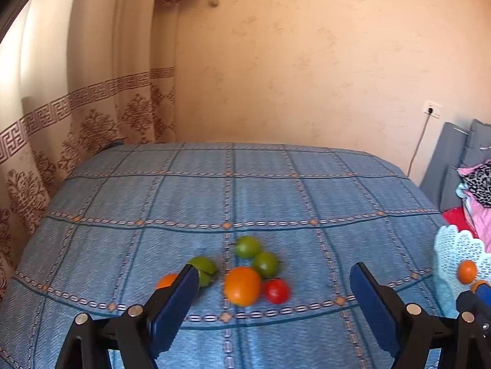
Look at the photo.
Operator: how wide the red tomato is?
A) 9 millimeters B) 49 millimeters C) 16 millimeters D) 28 millimeters
Robot: D
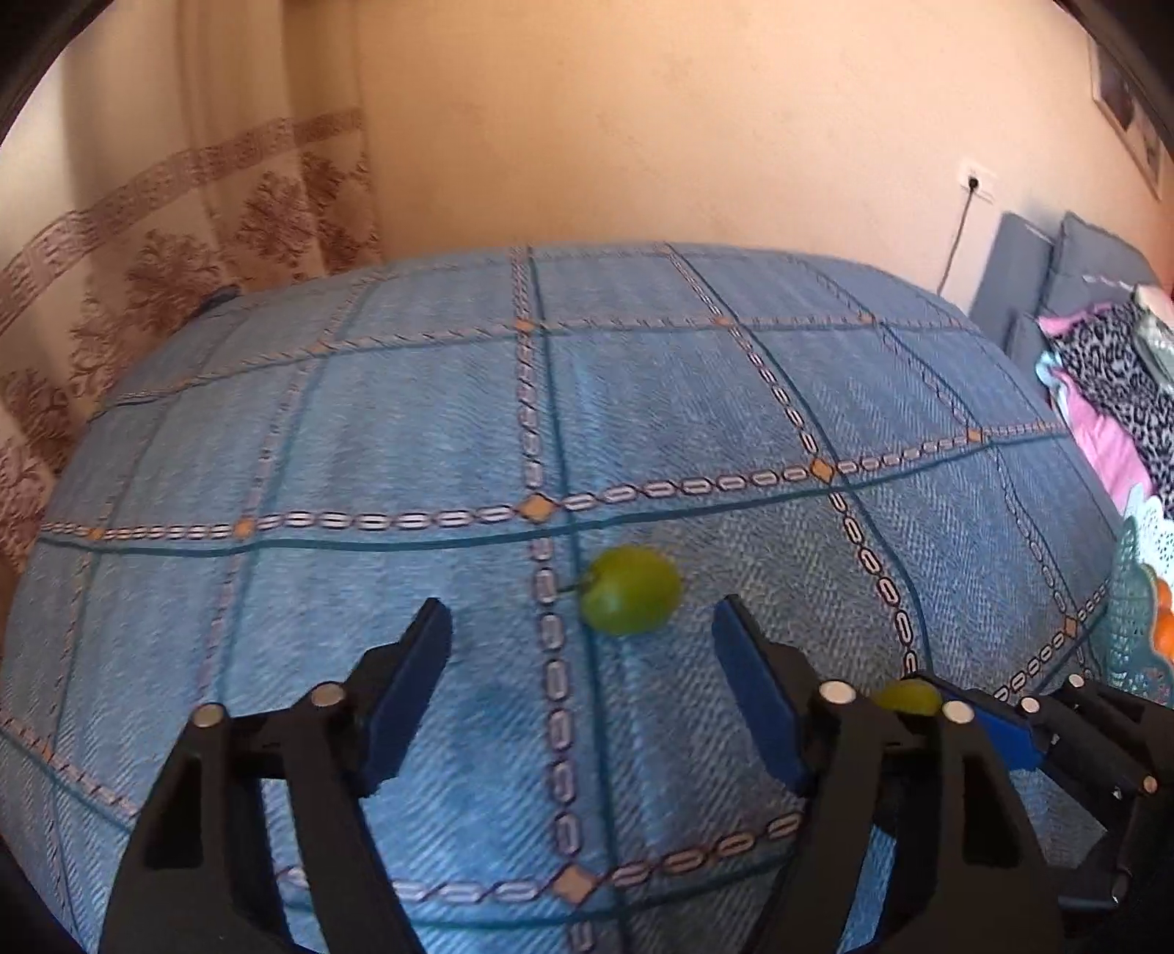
Operator: how wide the green fruit is?
A) 32 millimeters B) 50 millimeters C) 20 millimeters
Robot: A
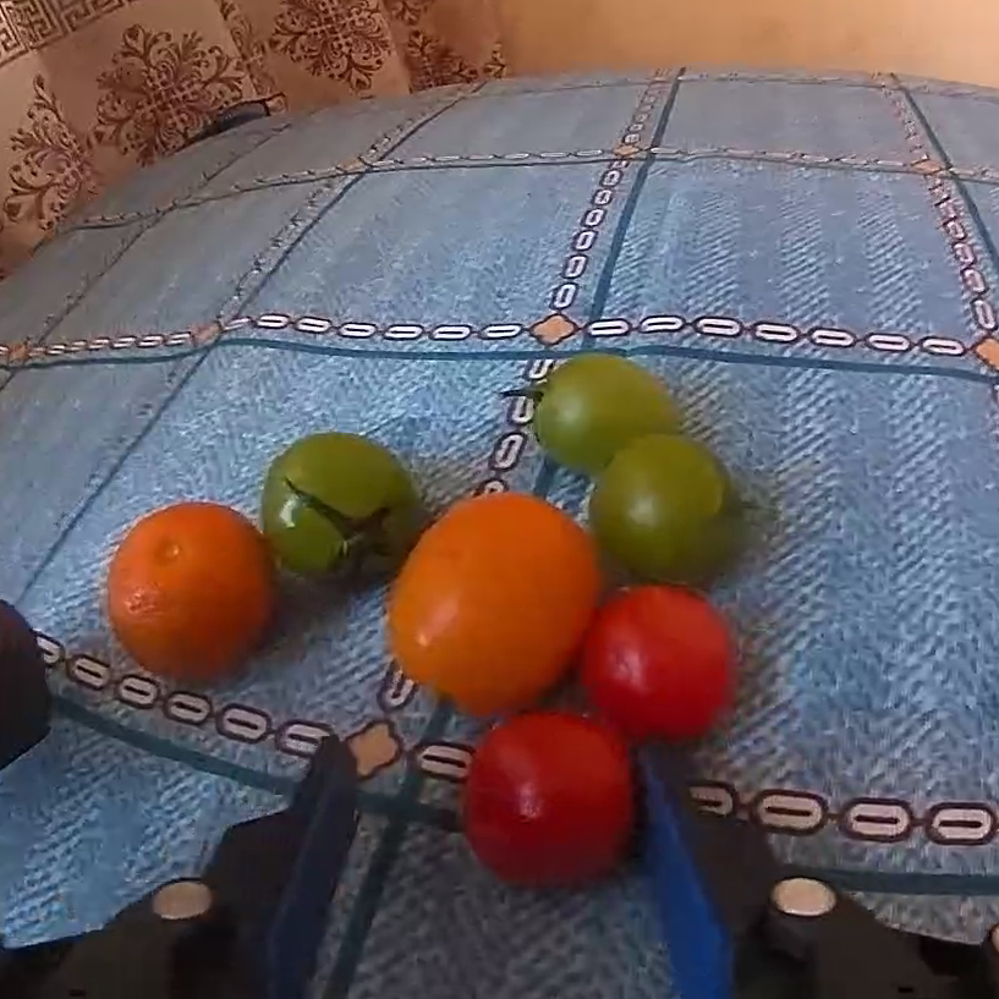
Operator: how wide the larger is?
A) 21 millimeters B) 13 millimeters C) 34 millimeters D) 8 millimeters
Robot: C
